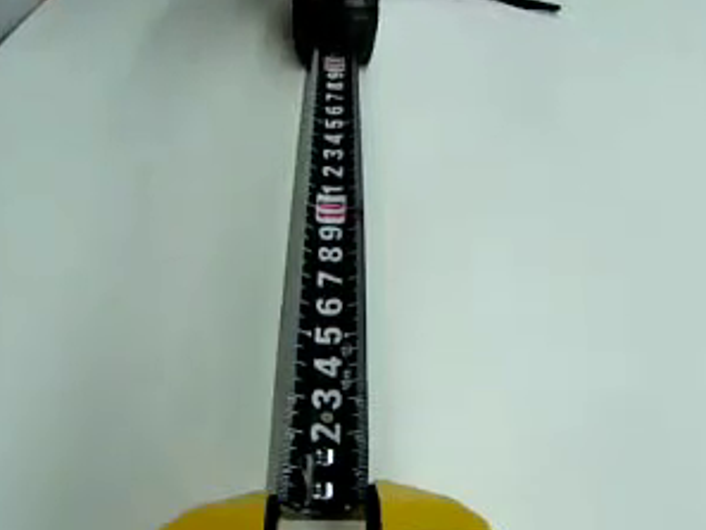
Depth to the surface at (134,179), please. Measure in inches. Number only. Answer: 7.8
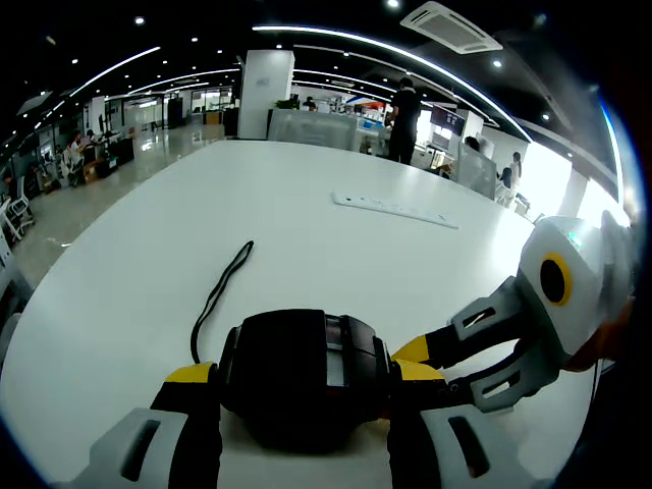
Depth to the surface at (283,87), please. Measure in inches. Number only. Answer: 164.6
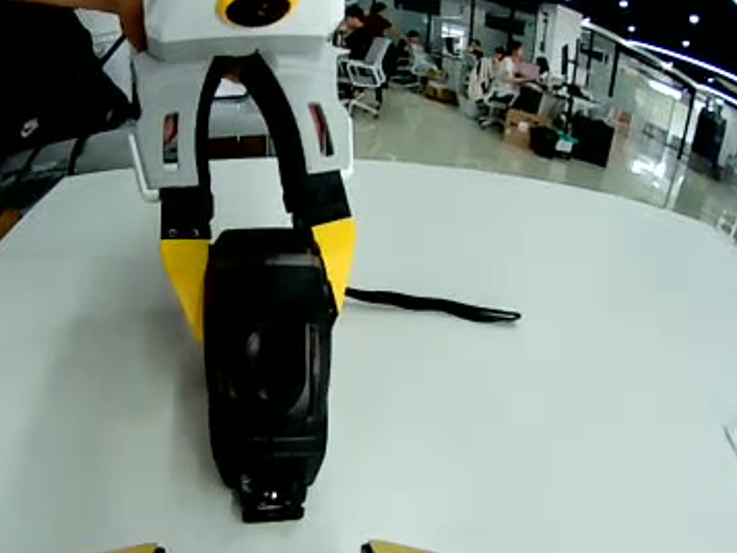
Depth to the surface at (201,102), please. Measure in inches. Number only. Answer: 6.6
